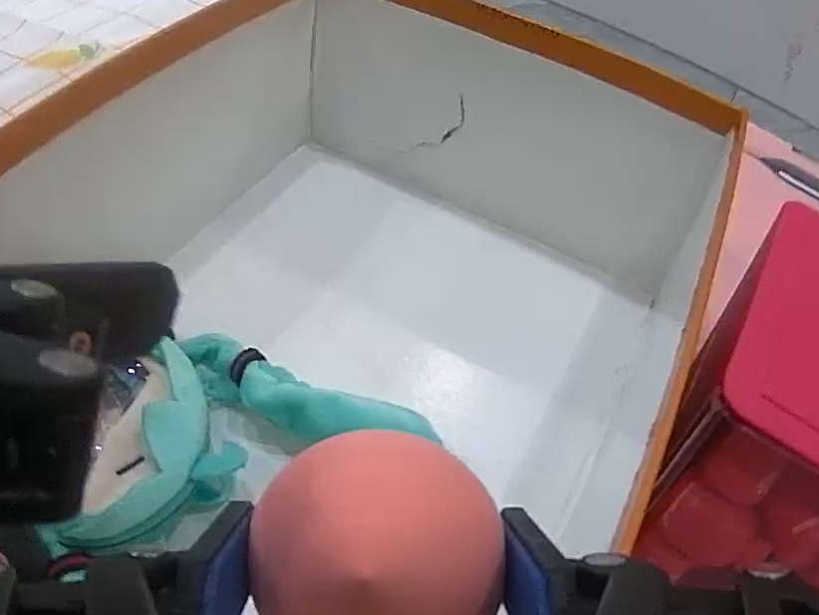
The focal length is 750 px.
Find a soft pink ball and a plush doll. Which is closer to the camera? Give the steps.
Soft pink ball: at (377, 557), depth ≈ 10.5 cm
Plush doll: at (192, 453), depth ≈ 23.0 cm
Compare the depths: 10.5 < 23.0
Closer: soft pink ball
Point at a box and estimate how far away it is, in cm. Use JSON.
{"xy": [524, 115], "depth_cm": 32.2}
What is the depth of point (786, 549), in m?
0.196
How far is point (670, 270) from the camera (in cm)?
33.0
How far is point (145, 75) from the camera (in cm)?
25.3
